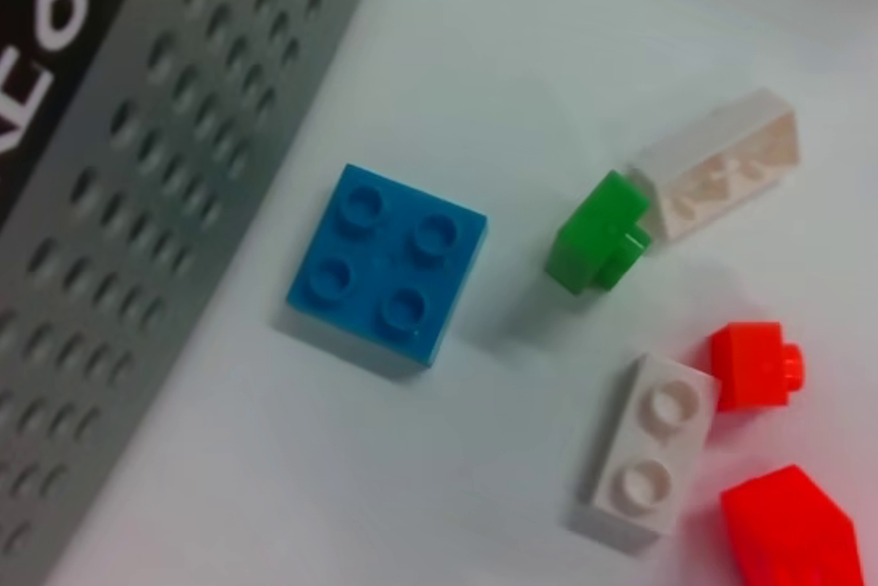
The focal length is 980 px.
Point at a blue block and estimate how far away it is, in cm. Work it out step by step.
Location: (388, 271)
Edge pixels: (358, 333), (417, 190)
Size in pixels = √((417 - 358)² + (333 - 190)²) = 155 px
Real size ≈ 3.1 cm
Depth = focal length · real size / size in pixels = 980 · 3.1 / 155 = 19.6 cm
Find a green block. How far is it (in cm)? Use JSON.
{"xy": [602, 235], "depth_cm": 17.2}
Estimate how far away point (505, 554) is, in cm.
19.0
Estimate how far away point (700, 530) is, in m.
0.190
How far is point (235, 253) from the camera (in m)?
0.206
